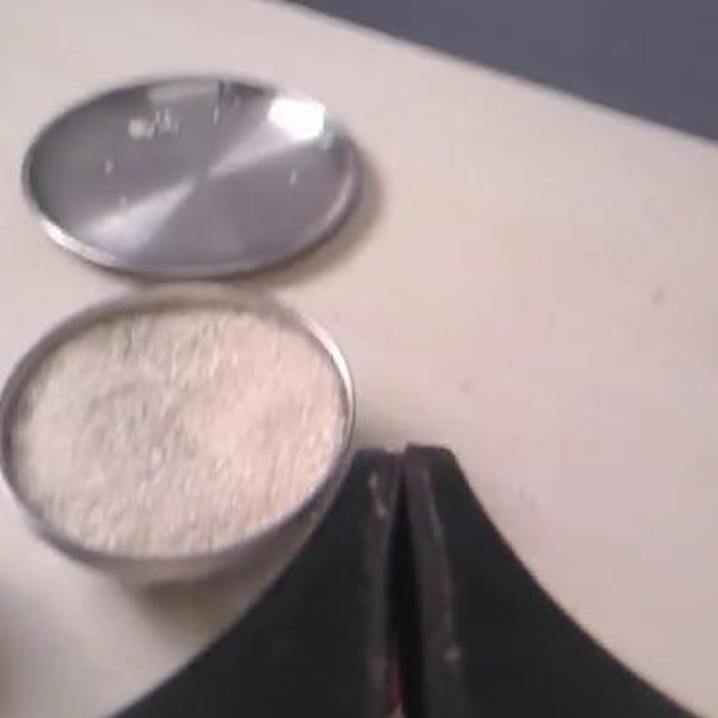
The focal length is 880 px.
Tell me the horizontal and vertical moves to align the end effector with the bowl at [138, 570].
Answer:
left by 3.6 inches; down by 5.1 inches
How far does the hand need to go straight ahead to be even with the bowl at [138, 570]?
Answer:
around 5.9 inches
